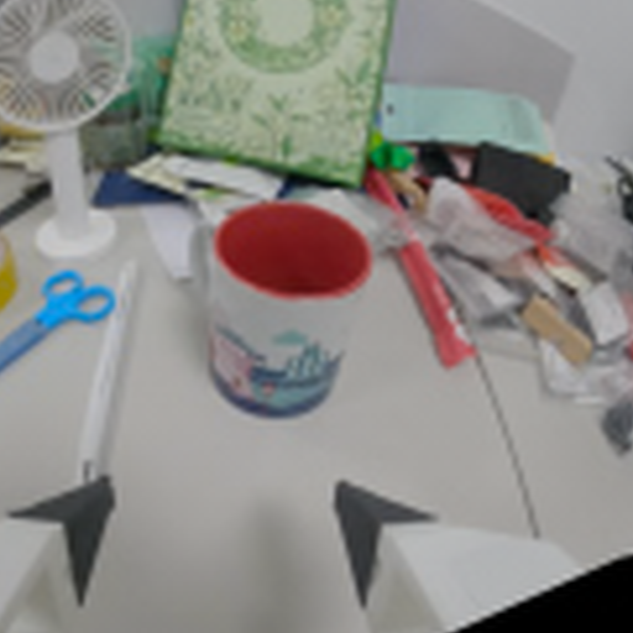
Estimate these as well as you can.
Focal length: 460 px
Q: In this picture, how far from the camera is the spot at (415, 170)? Tell me briefly.
A: It's 0.449 meters away.
Q: Distance from camera: which is greater, the spot at (13, 363) or the spot at (295, 13)? Tell me briefly.
A: The spot at (295, 13), I'd say.
Q: Depth of the spot at (457, 515) from the viewer? Tell me briefly.
A: It's roughly 0.230 meters from the lens.
Q: Estimate the camera's range to the spot at (546, 285). Tell me briefly.
A: I'd estimate 0.361 meters.
Q: Tell me the distance between the spot at (457, 515) and the spot at (34, 473). Tell me briefly.
A: About 0.230 meters apart.
Q: what is distance of the spot at (227, 190) to the camera
Tell me briefly.
A: Approximately 0.393 meters.
Q: Distance of the spot at (415, 170) relative to the spot at (295, 13)? Tell me briefly.
A: Close to 0.196 meters.
Q: Work out how far the spot at (34, 473) is from the camera's viewpoint. Tell me briefly.
A: The spot at (34, 473) sits about 0.198 meters away.
